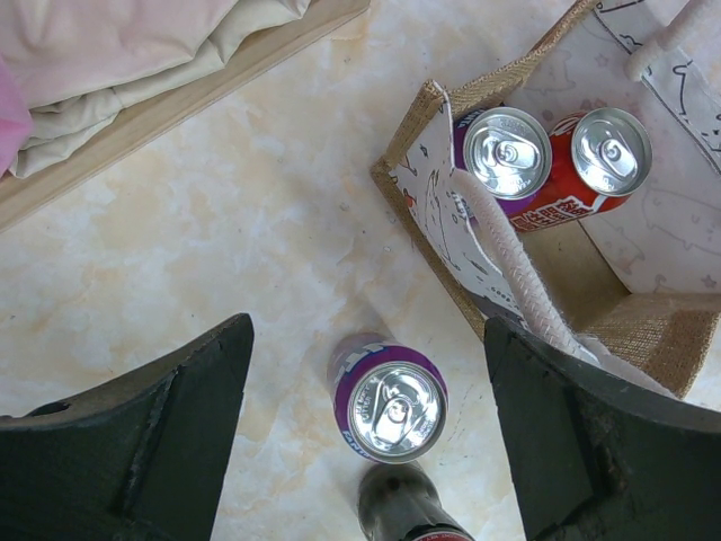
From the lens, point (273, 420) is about 33 centimeters away.
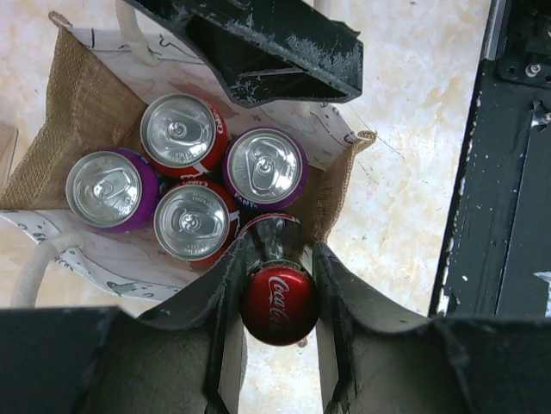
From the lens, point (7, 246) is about 35 centimeters away.
